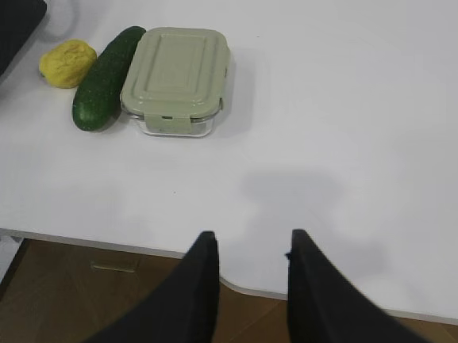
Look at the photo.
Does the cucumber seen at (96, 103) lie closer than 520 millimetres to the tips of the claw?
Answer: yep
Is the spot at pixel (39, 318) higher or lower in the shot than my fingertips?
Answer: lower
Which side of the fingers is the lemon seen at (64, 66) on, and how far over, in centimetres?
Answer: left by 21.7 centimetres
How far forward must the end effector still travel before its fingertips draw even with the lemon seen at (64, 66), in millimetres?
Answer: 388 millimetres
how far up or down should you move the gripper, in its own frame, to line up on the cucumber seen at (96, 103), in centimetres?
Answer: down by 3.3 centimetres
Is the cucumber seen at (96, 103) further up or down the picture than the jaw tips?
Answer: up
